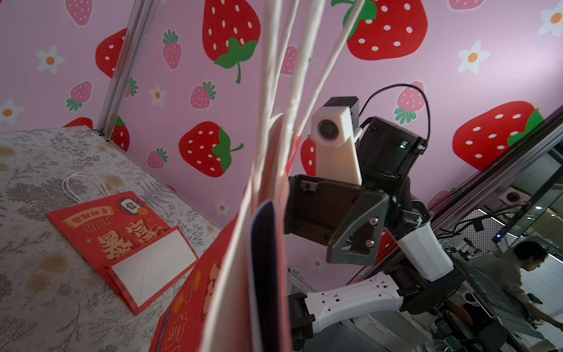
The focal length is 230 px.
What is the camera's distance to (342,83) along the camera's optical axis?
0.619 metres

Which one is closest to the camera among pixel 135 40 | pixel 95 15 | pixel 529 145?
pixel 95 15

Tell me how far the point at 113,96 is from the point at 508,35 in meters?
1.015

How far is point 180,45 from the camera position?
2.160 feet

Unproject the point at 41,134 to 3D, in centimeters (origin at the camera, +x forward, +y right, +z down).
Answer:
(54.4, -62.7, -10.3)

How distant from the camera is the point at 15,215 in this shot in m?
0.373

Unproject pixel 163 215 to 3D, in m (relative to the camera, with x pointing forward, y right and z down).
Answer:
(0.605, -0.332, 0.105)

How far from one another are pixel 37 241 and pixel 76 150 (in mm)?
303

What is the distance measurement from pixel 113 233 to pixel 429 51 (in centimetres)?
80.6

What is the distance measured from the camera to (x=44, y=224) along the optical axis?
1.292 feet

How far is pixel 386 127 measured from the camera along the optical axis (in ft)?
0.978

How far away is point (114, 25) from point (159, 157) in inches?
13.95

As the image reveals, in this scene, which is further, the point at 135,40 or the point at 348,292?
the point at 135,40

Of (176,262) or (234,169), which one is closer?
(176,262)

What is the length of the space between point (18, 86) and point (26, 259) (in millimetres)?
374

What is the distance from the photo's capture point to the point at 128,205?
54.8cm

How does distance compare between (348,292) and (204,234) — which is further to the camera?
(204,234)

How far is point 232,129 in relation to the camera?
0.692m

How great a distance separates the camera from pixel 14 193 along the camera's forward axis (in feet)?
1.310

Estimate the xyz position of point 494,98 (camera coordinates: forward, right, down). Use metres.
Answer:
(0.588, 0.475, -0.160)

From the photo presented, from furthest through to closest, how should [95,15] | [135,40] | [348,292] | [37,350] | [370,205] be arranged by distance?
[135,40]
[95,15]
[348,292]
[37,350]
[370,205]

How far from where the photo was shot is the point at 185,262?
531mm

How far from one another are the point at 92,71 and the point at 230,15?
16.02 inches
